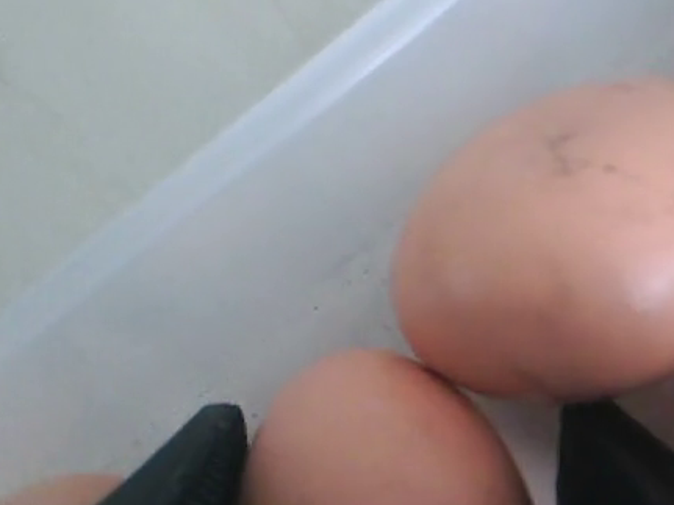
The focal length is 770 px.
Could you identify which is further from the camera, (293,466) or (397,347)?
(397,347)

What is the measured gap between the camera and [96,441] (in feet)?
0.517

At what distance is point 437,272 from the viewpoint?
99mm

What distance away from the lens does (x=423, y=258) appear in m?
0.102

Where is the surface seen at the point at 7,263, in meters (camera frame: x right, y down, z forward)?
(-0.069, 0.002, 0.170)

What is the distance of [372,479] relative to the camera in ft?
0.301

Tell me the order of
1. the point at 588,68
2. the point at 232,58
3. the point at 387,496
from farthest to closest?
the point at 232,58
the point at 588,68
the point at 387,496

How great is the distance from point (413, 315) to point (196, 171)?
7.3 cm

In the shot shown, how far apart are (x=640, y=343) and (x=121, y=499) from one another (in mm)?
62

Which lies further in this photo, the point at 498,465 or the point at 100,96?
the point at 100,96

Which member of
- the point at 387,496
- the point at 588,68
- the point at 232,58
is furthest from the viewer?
the point at 232,58

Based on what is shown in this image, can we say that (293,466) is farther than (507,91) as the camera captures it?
No

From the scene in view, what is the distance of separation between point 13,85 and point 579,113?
0.130 metres

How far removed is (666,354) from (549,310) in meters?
0.014

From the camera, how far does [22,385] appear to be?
0.164 m

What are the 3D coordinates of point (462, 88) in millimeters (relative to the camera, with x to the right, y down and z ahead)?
(24, -32, 147)

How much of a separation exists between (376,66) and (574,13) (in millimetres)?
39

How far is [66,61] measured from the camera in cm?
17.3

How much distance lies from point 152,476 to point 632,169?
2.69 inches

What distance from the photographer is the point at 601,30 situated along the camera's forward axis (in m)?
0.141

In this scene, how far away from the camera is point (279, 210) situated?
0.154 m

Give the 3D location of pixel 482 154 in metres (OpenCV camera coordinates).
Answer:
(0.020, -0.013, 0.102)

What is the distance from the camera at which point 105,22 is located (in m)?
0.172
